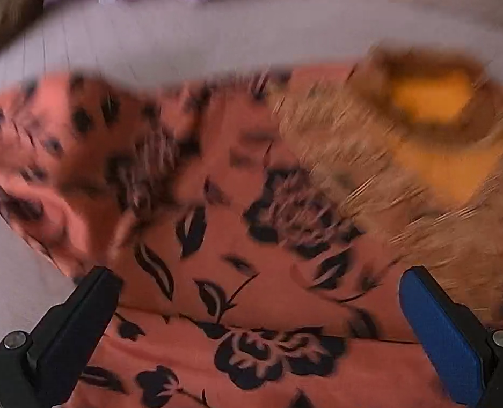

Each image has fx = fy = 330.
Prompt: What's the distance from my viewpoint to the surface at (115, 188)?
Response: 203 millimeters

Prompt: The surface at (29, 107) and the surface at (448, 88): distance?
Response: 367 millimeters

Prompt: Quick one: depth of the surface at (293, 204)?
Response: 210 millimeters

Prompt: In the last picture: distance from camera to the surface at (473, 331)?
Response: 68 millimeters

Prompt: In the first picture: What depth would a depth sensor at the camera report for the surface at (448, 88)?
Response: 253 millimeters

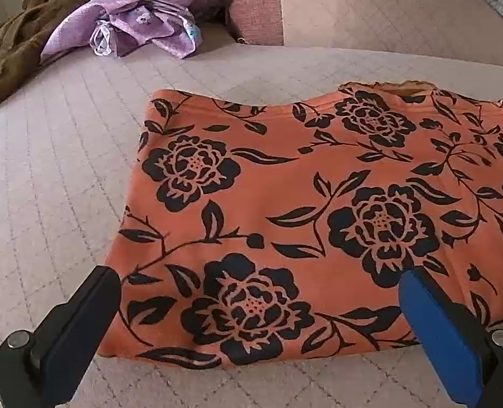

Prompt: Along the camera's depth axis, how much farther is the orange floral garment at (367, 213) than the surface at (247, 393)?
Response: 36 millimeters

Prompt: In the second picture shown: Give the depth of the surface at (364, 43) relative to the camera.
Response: 498 millimeters

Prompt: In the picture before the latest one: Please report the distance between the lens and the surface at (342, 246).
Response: 192 millimeters

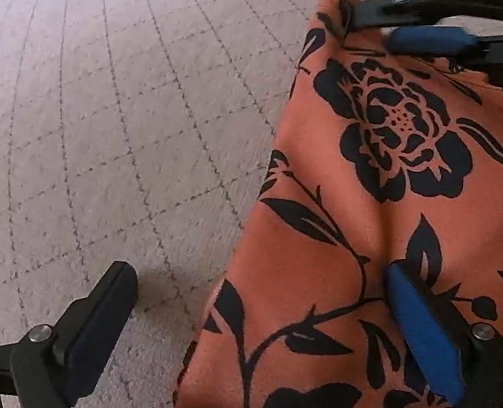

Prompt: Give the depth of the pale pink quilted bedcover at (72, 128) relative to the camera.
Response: 152 millimeters

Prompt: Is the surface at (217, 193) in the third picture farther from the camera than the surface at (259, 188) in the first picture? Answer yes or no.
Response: No

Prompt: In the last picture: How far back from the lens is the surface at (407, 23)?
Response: 125 millimeters

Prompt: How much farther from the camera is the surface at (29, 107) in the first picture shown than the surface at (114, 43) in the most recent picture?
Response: 28 millimeters

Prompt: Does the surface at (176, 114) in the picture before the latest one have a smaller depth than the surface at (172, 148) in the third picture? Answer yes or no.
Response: No

